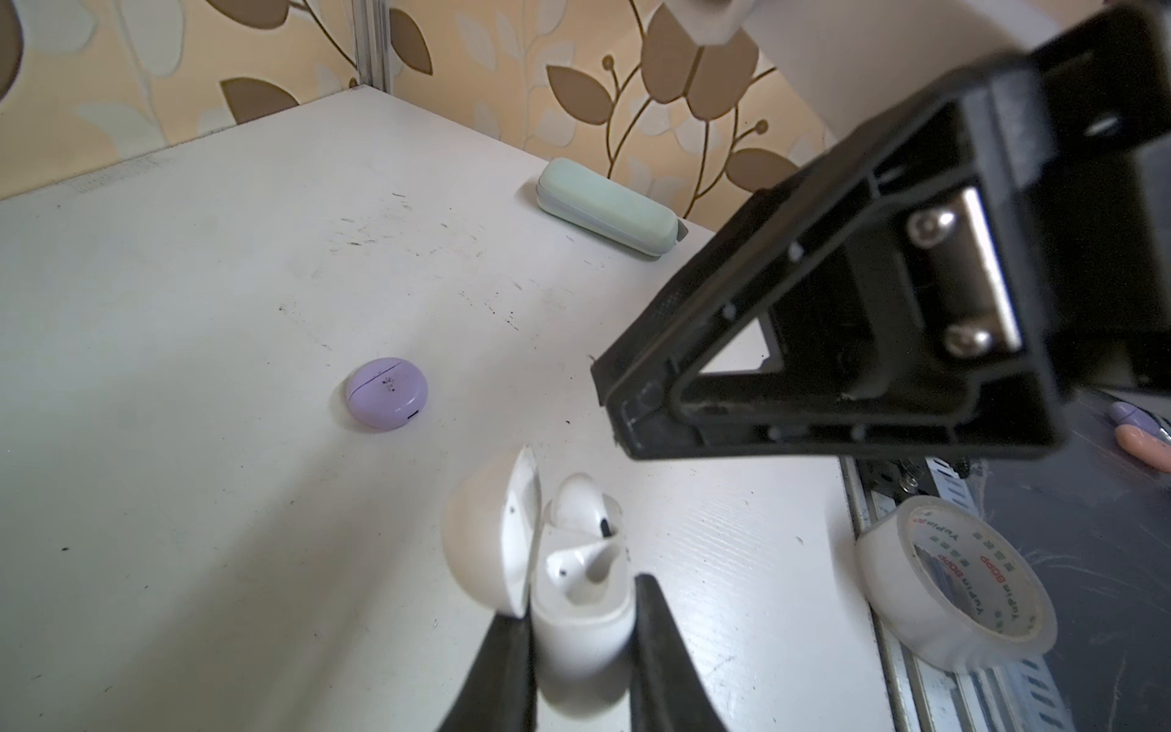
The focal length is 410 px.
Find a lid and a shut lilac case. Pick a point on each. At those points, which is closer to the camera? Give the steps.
Lid: at (491, 537), depth ≈ 8.0 cm
Shut lilac case: at (387, 393), depth ≈ 26.9 cm
Compare the depths: 8.0 < 26.9
Closer: lid
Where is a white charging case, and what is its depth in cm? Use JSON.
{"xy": [583, 623], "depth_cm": 7.2}
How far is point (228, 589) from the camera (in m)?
0.20
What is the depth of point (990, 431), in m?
0.08
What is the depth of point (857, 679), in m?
0.25
